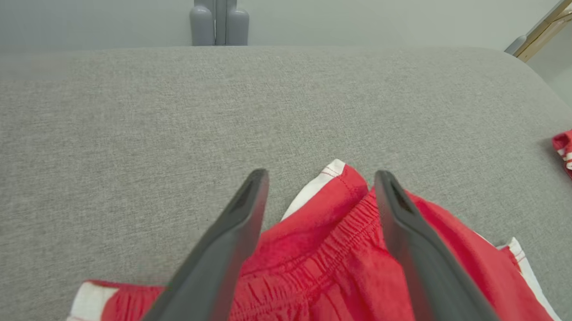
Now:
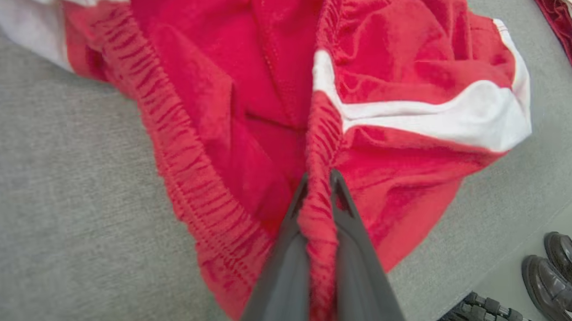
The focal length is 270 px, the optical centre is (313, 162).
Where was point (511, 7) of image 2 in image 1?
[551, 210]
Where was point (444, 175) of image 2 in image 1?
out of view
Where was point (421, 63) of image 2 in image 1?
out of view
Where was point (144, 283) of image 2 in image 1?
out of view
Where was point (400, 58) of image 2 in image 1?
out of view
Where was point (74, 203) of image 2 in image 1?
out of view
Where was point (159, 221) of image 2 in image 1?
out of view
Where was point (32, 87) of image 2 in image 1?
out of view
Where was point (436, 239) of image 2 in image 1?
out of view
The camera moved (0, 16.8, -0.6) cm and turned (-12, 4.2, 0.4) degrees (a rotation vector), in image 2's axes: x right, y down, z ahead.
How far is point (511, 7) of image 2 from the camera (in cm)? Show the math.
Match in image 1: (551, 210)
Lens distortion: too large to triangulate
Depth by eye ~ 30.1 cm
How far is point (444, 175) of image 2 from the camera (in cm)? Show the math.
Match in image 1: out of view, so can't triangulate
Depth by eye ~ 14.4 cm
